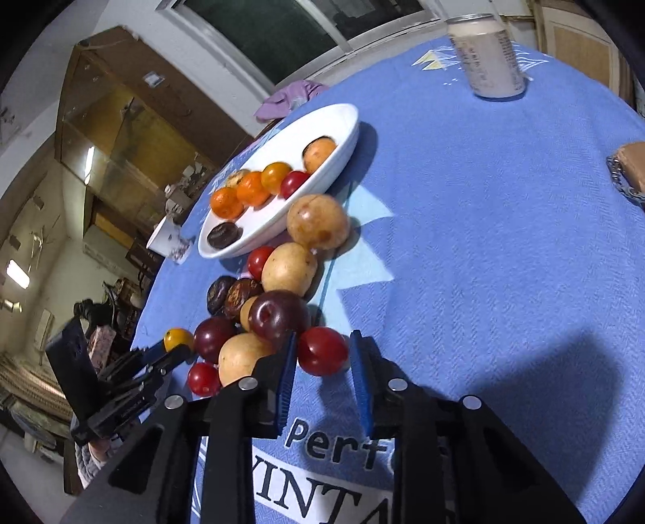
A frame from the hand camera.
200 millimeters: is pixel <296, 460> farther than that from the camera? no
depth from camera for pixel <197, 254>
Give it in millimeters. About 397 millimeters.
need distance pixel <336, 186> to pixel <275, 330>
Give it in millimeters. I'd say 153 millimeters.
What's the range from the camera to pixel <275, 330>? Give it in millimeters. Close to 134 millimeters.
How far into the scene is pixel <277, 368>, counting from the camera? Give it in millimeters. Depth: 85 millimeters.
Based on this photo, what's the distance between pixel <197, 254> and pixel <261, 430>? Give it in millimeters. Somewhere around 402 millimeters.
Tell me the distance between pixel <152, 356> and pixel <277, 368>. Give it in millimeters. Looks like 239 millimeters.
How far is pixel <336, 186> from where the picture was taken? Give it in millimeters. About 227 millimeters.
